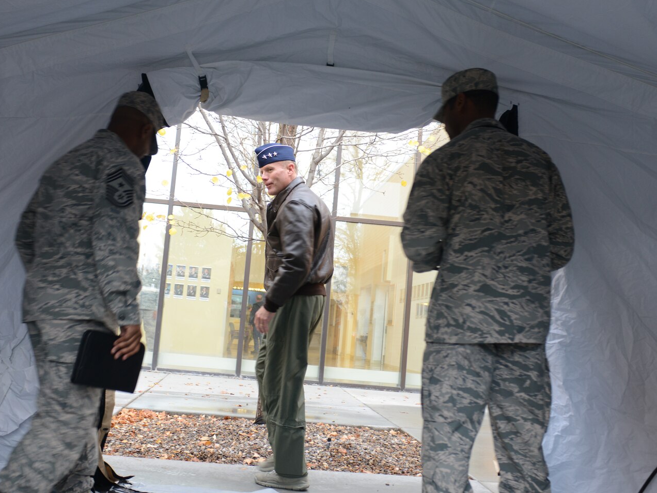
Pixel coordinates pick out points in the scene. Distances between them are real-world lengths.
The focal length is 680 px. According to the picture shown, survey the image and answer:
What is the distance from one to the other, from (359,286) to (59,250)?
7814 millimetres

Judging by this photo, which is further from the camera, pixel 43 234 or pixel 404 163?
pixel 404 163

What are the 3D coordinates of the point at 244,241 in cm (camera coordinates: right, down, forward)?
(-115, -8, 929)

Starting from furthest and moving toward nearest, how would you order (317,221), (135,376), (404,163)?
(404,163) → (317,221) → (135,376)

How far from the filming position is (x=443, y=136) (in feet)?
28.0

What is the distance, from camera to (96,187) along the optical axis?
2466mm

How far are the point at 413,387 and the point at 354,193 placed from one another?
293cm

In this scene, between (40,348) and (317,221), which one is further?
(317,221)

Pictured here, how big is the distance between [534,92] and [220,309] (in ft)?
23.6

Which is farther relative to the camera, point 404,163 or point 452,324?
point 404,163

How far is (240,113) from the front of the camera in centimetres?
361

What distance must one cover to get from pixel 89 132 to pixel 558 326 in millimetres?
2534

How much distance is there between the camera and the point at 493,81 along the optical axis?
2818mm

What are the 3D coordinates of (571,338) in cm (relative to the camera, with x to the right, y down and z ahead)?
(118, 45, 341)

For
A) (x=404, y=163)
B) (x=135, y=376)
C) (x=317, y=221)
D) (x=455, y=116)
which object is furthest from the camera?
(x=404, y=163)

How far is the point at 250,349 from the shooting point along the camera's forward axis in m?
9.92

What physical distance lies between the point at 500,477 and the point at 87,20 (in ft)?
8.56

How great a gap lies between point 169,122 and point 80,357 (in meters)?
1.55

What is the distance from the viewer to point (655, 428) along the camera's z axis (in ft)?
10.9

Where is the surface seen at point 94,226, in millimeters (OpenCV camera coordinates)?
(-834, -71, 2404)

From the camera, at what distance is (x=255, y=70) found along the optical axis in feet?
11.4

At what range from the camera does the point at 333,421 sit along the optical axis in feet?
21.5

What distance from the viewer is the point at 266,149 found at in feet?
13.4
